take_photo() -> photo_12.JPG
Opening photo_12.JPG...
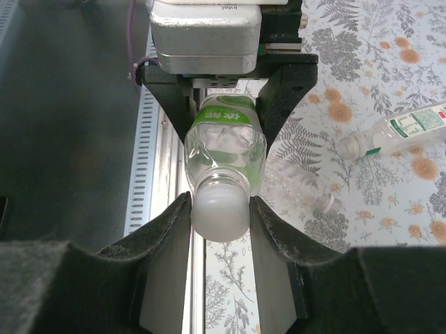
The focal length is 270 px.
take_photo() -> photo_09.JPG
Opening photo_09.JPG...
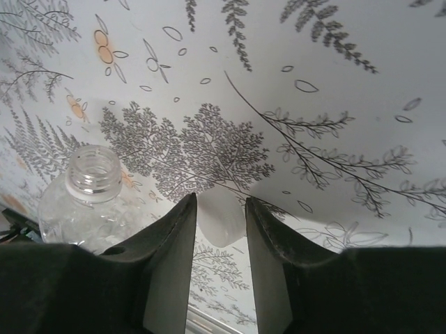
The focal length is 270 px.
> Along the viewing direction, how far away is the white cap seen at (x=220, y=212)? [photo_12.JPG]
That's 13.7 cm.
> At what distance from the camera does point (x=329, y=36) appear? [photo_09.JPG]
Somewhere near 8.7 cm.
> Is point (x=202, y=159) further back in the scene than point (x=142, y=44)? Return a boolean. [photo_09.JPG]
True
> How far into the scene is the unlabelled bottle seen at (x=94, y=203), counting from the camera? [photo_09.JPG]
Roughly 15.9 cm.
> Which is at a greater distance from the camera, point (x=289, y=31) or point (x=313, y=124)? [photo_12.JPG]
Point (x=313, y=124) is the farther one.
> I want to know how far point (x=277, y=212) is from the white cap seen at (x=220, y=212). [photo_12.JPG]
Just about 32.8 cm.
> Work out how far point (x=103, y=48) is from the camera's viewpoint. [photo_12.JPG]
Around 60.8 cm.
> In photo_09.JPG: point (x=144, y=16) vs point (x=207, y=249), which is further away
I think point (x=207, y=249).
